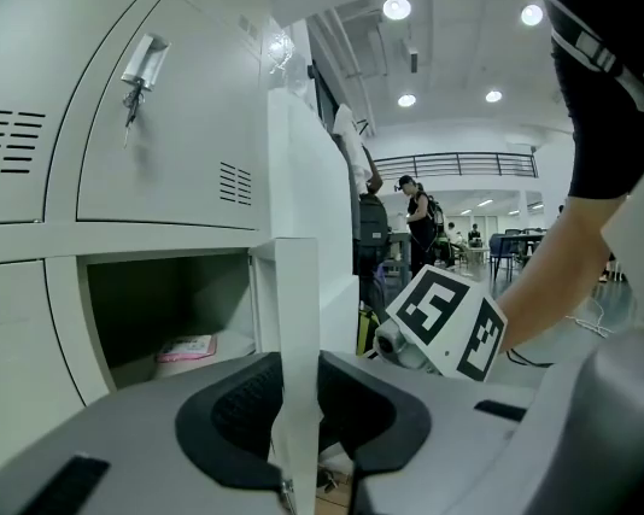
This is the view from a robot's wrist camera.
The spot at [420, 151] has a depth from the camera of 227.0 in.
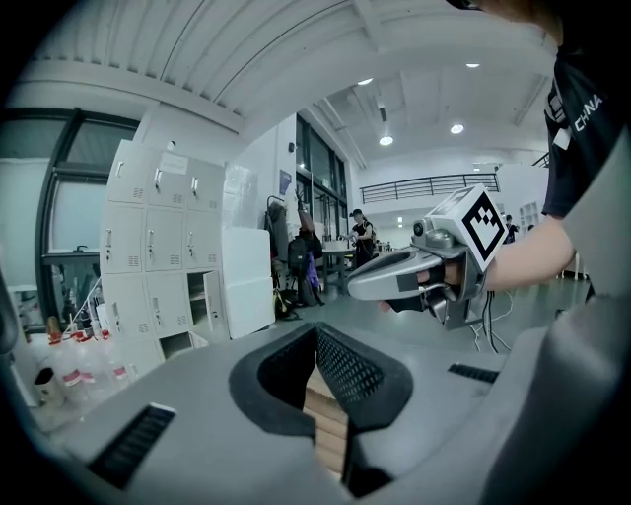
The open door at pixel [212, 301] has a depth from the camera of 39.1 in.
